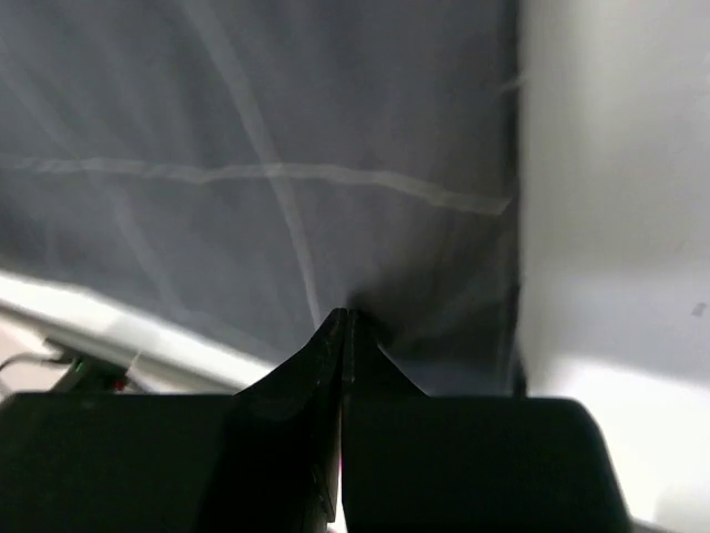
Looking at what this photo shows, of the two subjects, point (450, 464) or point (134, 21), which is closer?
point (450, 464)

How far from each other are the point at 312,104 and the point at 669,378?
0.421ft

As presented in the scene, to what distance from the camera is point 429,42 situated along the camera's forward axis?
85 millimetres

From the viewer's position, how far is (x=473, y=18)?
7.9 cm

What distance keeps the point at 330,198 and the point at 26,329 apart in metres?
0.650

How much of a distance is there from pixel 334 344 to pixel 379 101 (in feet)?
0.192

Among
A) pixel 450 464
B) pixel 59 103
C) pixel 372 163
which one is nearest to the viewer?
pixel 450 464

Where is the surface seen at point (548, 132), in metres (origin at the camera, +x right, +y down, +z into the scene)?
(0.038, -0.027, 0.089)

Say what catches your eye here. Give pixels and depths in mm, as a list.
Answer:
- cloth (223, 223): 169 mm
- white table (610, 223): 99 mm

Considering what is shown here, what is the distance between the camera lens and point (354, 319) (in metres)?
0.129

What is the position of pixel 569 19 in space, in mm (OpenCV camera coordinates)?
(35, -42, 74)

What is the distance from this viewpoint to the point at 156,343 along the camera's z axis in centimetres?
35.2

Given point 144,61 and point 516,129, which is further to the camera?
point 144,61

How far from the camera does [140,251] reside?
0.211 meters

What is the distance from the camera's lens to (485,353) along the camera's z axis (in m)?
0.150

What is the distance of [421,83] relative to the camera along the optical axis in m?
0.092

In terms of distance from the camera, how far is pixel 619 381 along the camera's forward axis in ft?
0.451

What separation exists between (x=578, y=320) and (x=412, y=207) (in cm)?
5.8
